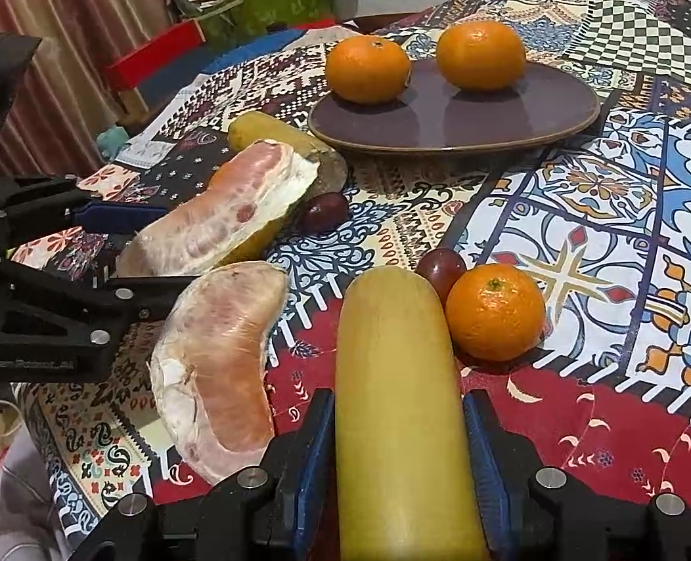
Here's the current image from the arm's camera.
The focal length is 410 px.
Could you estimate how much farther pixel (67,277) is from the camera than pixel (468,445)?
A. 16.8 cm
B. 10.5 cm
=> A.
Can you tell how far pixel (225,286) is from the camera?
A. 34.1 cm
B. 16.4 cm
=> B.
Which has the larger distance to the camera, pixel (483,474) or pixel (477,313)?
A. pixel (483,474)
B. pixel (477,313)
=> B.
What's the range from the camera to pixel (458,270)?
A. 14.4 cm
B. 8.2 cm
=> A.
How far is pixel (322,213) from where the picture was taken?
A. 20.2 cm
B. 9.6 cm
=> A.
